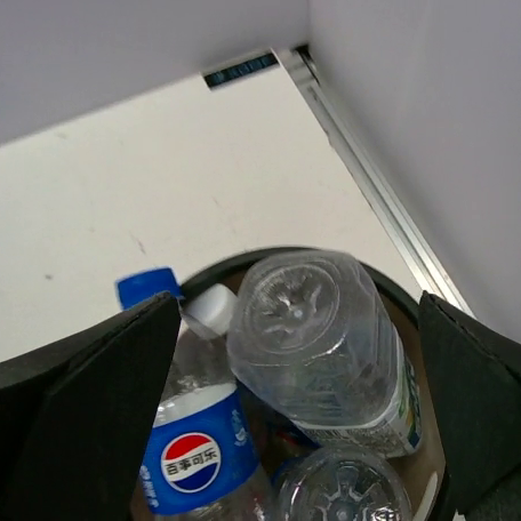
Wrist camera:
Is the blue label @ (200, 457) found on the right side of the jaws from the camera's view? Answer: nope
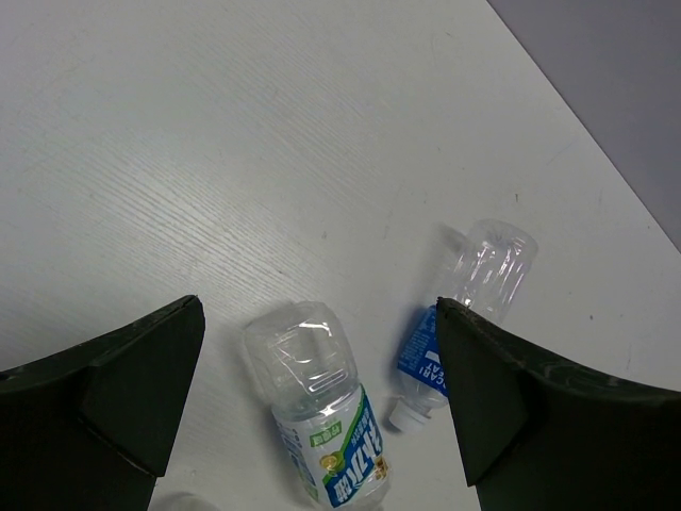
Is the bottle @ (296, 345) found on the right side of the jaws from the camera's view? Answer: nope
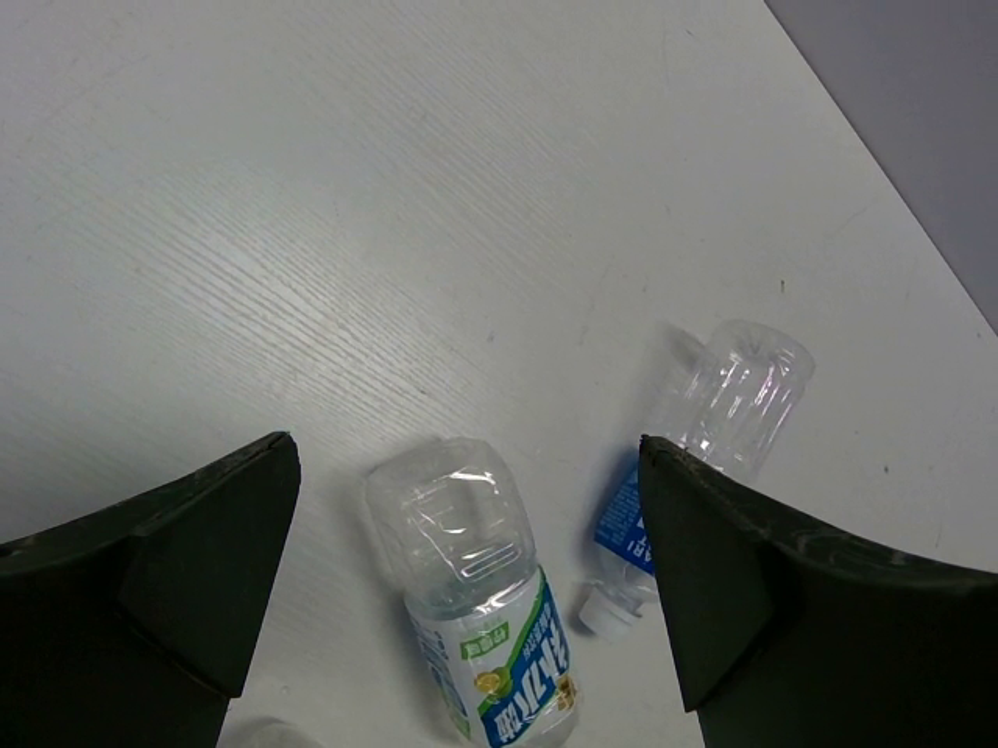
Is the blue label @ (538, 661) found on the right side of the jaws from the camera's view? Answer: yep
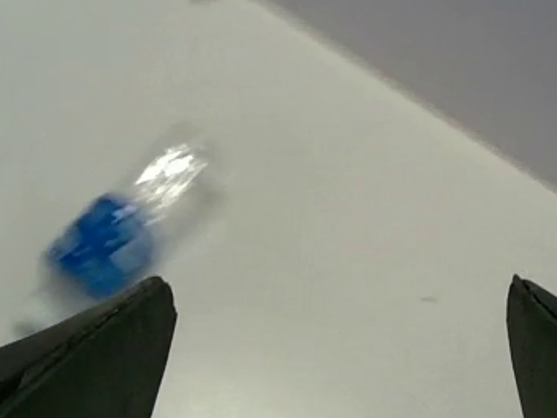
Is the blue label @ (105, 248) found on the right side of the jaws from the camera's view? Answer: nope
